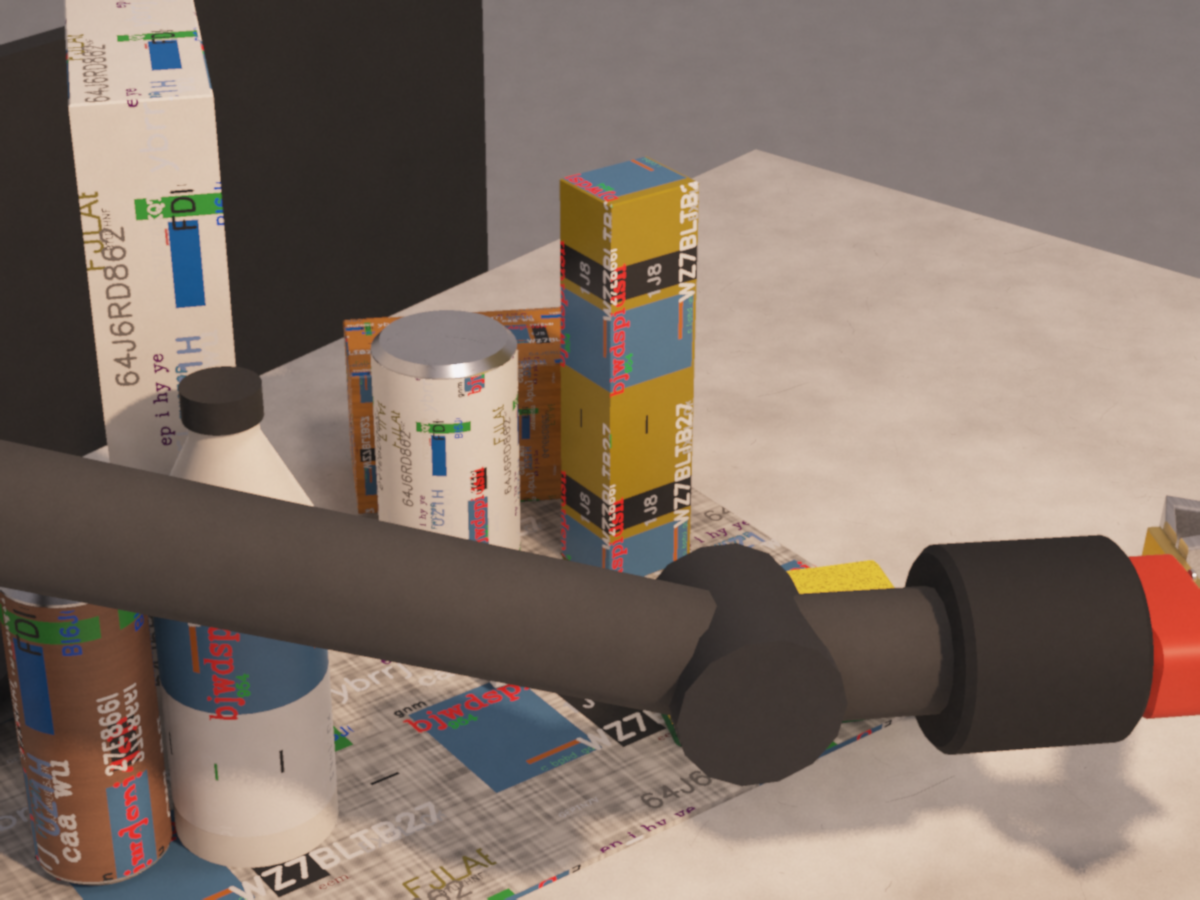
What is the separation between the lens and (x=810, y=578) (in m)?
1.003

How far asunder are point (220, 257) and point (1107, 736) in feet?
1.191

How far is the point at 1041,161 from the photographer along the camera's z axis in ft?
10.653

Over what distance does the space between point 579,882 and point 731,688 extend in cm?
16.5

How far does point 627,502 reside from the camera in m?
1.042

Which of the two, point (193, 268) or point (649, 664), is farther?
point (193, 268)

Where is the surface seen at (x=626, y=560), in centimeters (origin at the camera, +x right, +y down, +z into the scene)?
(1.2, 5.2, 105.6)

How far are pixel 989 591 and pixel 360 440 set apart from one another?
41.9 cm

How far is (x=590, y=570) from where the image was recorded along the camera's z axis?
0.754 m

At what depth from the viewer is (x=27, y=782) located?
0.855m

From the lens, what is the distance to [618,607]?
74.5 cm

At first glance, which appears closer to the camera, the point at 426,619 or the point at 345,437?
the point at 426,619

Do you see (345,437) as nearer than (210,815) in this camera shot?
No

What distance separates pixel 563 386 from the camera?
1040 mm

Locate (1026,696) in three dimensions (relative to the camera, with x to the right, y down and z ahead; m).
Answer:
(0.145, 0.084, 0.766)

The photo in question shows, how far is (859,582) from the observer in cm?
100.0

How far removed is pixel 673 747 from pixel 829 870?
3.82 inches

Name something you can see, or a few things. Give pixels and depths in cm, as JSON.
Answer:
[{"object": "can", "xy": [448, 425], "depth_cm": 100.1}]
